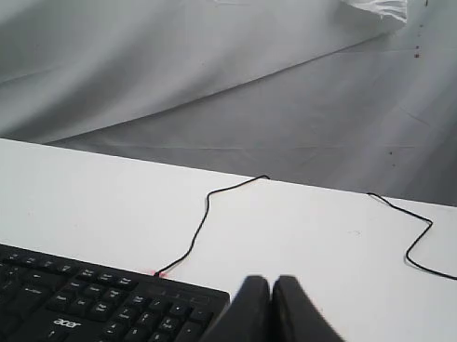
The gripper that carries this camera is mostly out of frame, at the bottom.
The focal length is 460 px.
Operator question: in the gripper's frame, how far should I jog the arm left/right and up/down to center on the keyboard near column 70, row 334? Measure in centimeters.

15.3 cm left, 15.0 cm down

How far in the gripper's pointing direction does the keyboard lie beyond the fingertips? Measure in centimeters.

Approximately 20.8 cm

